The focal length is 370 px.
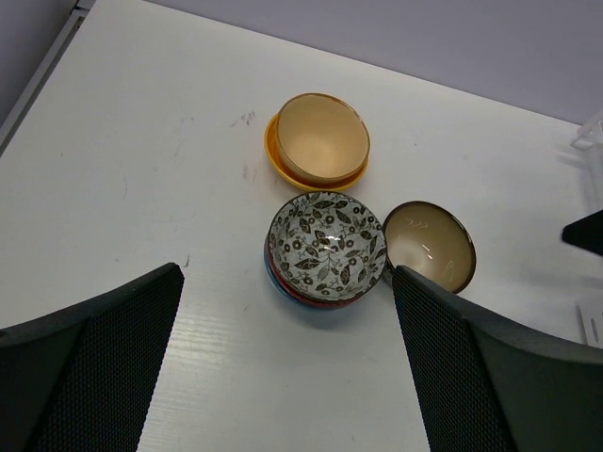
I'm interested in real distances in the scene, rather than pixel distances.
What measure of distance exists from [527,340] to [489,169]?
0.538 meters

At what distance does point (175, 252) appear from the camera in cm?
39.3

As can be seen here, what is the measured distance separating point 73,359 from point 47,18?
592 millimetres

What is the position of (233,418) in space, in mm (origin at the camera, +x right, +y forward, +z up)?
(-62, 340, -176)

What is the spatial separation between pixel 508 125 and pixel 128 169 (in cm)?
57.3

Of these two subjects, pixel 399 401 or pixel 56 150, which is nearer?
pixel 399 401

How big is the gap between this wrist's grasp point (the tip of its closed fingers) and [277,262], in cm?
19.8

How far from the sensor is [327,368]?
0.377 metres

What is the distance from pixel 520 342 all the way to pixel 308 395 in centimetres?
32.4

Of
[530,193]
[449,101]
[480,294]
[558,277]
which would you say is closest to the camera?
[480,294]

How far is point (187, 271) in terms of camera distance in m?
0.387

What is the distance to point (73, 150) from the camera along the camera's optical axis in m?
0.417

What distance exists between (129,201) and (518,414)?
1.359ft

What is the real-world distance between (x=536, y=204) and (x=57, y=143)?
637 millimetres

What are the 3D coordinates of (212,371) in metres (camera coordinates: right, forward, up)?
(-0.084, 0.353, -0.137)

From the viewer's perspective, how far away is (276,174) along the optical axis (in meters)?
0.461

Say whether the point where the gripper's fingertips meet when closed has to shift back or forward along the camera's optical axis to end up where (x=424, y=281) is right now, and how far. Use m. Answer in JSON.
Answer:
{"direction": "back", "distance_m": 0.028}

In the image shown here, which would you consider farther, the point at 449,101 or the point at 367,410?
the point at 449,101

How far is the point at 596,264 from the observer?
513 millimetres

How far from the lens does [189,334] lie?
1.188 ft

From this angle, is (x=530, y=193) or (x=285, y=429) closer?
(x=285, y=429)

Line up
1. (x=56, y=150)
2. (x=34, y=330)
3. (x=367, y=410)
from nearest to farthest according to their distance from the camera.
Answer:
(x=34, y=330) → (x=367, y=410) → (x=56, y=150)

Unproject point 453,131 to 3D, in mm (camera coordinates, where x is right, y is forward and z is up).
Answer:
(236, 563, 149)

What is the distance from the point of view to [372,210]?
0.470 m

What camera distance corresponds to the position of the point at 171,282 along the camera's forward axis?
13.7cm

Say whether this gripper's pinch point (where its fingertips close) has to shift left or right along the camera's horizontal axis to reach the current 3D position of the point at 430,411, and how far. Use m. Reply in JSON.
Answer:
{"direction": "right", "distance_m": 0.044}

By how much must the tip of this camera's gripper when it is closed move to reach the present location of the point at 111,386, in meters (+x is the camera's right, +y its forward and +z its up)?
(-0.044, -0.053, -0.024)
